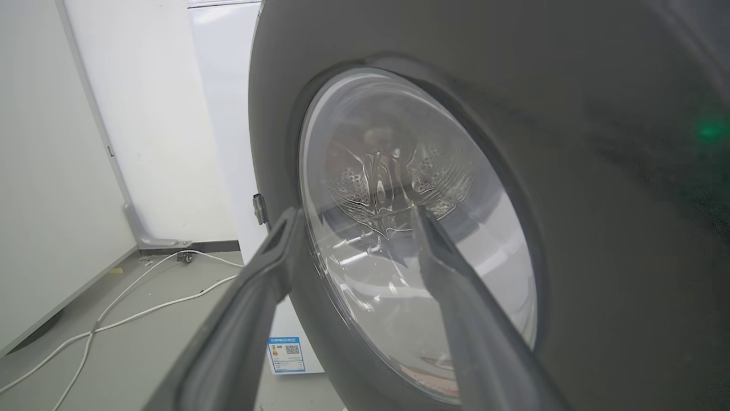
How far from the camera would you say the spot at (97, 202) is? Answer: Around 961 millimeters
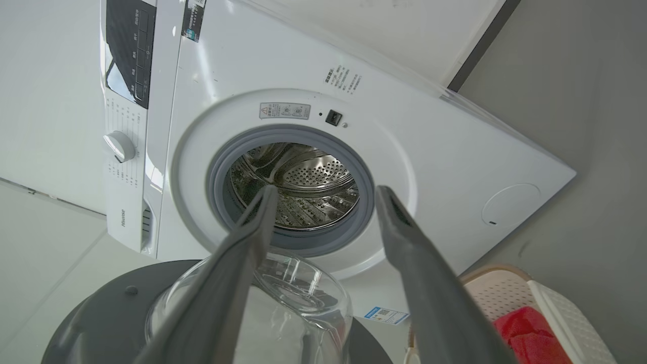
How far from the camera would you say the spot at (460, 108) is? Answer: Around 384 millimeters
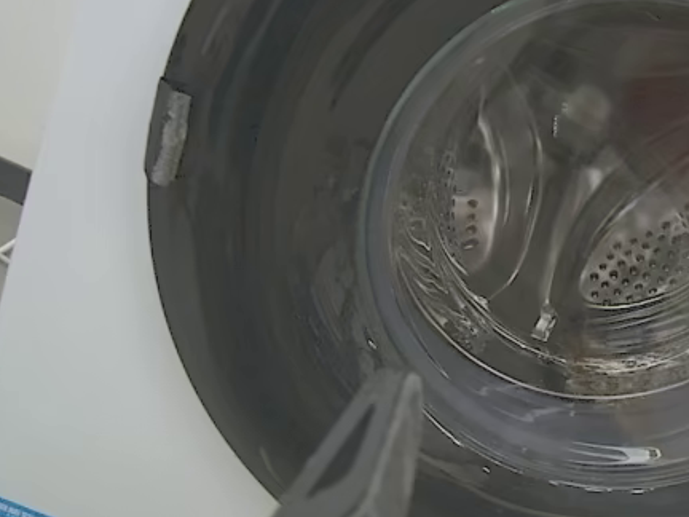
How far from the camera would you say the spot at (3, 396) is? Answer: Around 552 millimeters
